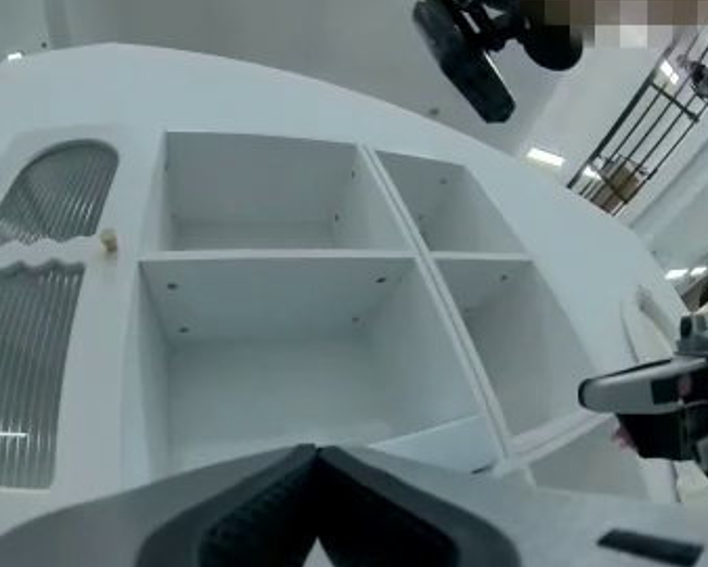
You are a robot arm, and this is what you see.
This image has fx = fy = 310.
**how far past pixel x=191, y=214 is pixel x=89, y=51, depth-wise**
2.0 ft

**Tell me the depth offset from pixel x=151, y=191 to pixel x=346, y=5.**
9.7 ft

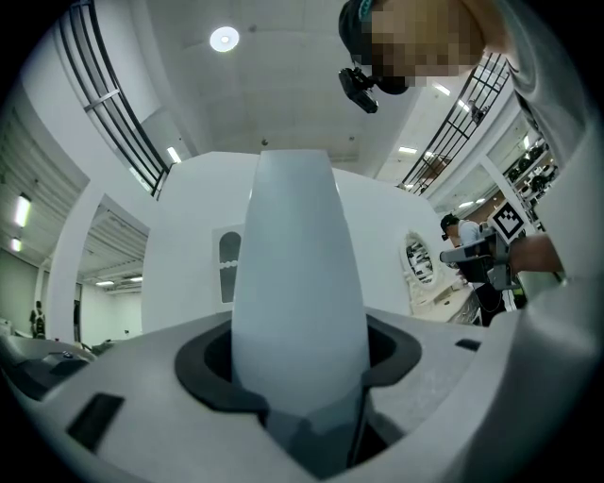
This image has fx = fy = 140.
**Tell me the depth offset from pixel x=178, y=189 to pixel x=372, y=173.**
13.8 ft

